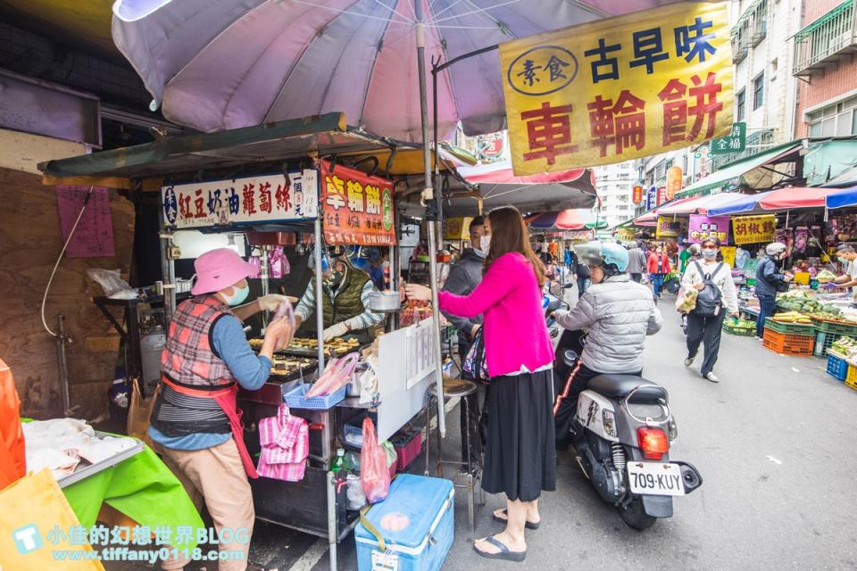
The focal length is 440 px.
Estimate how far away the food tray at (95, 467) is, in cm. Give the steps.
Edges: (58, 485), (143, 443)
Real size ≈ 42.6 cm
Size in pixels = √((143 − 58)² + (485 − 443)²) = 95 px
Depth = focal length × real size ÷ size in pixels = 440 × 42.6 ÷ 95 = 197.3 cm
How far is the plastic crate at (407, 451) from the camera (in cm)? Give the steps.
Edges: (404, 430), (403, 471)
Real size ≈ 36.7 cm
Size in pixels = √((404 − 403)² + (471 − 430)²) = 41 px
Depth = focal length × real size ÷ size in pixels = 440 × 36.7 ÷ 41 = 393.9 cm
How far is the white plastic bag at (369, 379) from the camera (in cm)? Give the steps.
Edges: (368, 356), (369, 404)
Real size ≈ 32.2 cm
Size in pixels = √((369 − 368)² + (404 − 356)²) = 48 px
Depth = focal length × real size ÷ size in pixels = 440 × 32.2 ÷ 48 = 295.2 cm
